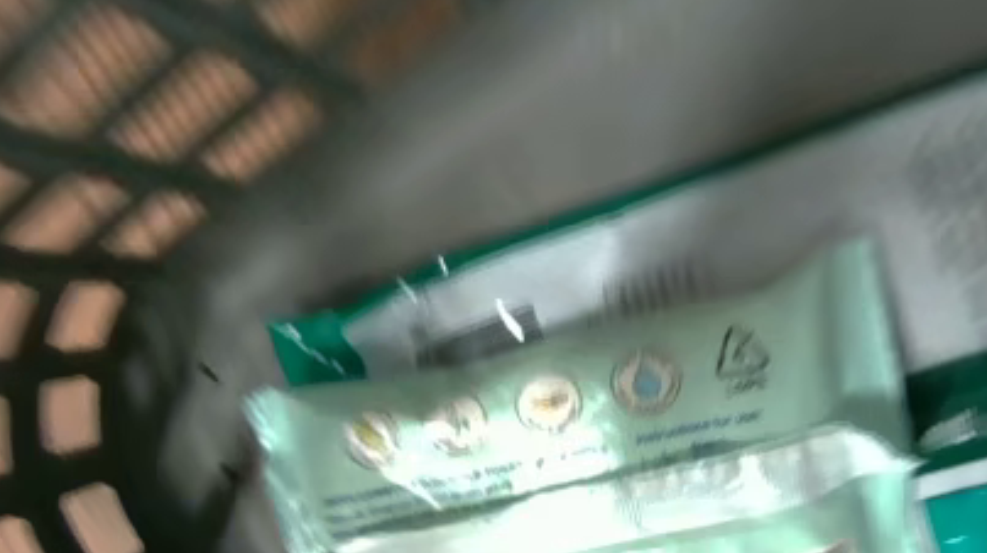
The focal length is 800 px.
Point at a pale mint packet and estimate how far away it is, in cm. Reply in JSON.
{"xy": [691, 380], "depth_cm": 14.5}
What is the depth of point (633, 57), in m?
0.169
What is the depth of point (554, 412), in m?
0.150
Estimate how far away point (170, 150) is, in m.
0.149
